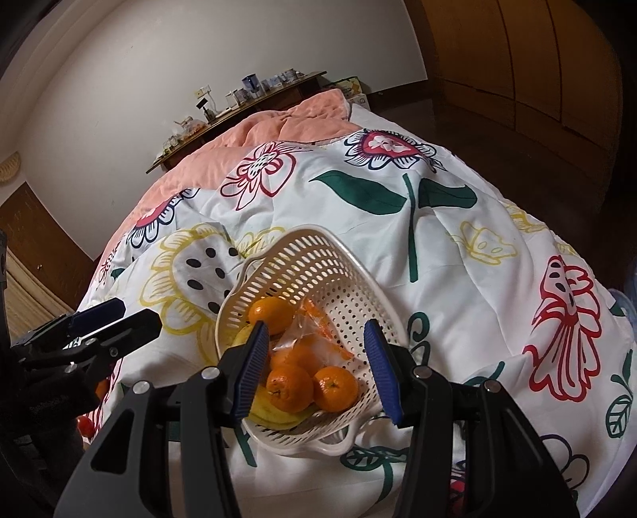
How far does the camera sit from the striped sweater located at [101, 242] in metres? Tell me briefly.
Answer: The camera can't see the striped sweater from here.
how far is it the banana located at [275, 416] to the surface at [203, 103]
Measure in metres. Answer in a sentence.
Answer: The distance separating the banana located at [275, 416] and the surface at [203, 103] is roughly 2.74 meters.
Please report the distance between the lens and the surface at [475, 131]. Measure in metres. Answer in a sentence.
Answer: The distance from the camera to the surface at [475, 131] is 1.42 meters.
Depth comparison between the cream perforated basket and the surface at [325, 79]: which is farther? Answer in a sentence.
Answer: Checking the cream perforated basket against the surface at [325, 79], the farther from the camera turns out to be the surface at [325, 79].
